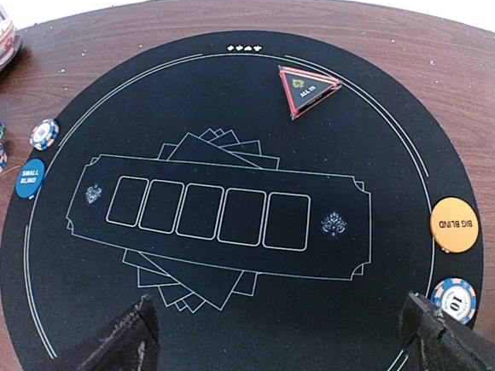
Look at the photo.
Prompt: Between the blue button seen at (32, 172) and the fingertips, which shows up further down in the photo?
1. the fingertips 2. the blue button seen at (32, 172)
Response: 1

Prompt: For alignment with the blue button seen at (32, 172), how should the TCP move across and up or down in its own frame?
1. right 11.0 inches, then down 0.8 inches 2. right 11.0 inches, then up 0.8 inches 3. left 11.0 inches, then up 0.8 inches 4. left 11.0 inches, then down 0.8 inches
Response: 4

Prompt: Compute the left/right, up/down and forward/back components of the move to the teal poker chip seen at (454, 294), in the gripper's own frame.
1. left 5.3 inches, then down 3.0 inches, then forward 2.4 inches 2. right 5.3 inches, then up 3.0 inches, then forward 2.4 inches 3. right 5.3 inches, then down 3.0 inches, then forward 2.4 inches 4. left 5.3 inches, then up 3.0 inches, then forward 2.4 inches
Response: 3

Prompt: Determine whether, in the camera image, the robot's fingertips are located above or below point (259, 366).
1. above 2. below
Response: 1

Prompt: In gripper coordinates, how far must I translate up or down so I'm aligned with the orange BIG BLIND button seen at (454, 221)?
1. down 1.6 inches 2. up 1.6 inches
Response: 1

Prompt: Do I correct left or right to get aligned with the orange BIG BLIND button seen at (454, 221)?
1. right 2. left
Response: 1

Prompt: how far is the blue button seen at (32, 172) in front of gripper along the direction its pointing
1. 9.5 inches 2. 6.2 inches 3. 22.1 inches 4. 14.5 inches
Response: 2

